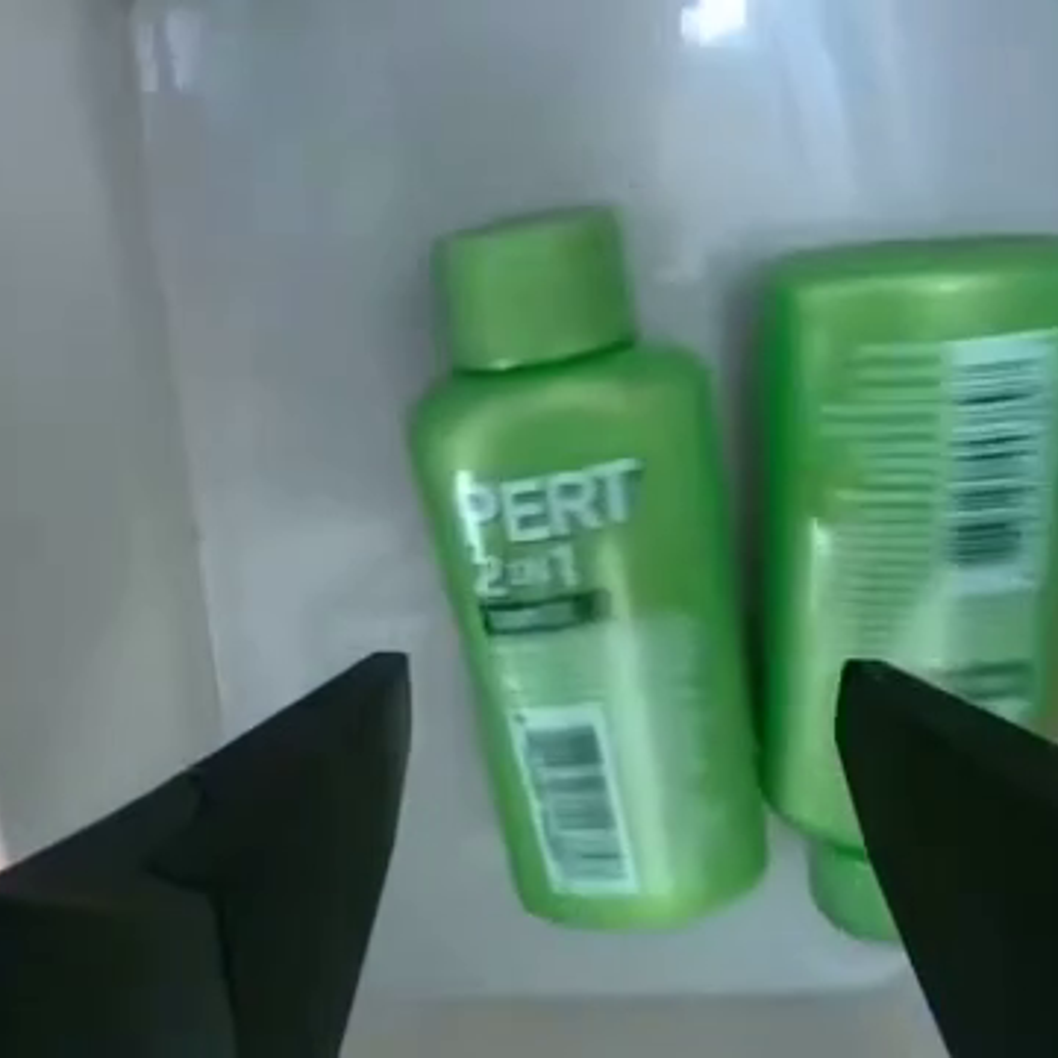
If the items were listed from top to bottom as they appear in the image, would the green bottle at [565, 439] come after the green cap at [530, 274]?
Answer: yes
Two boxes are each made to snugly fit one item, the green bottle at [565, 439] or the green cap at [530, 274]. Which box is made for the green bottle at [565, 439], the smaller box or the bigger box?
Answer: the bigger box
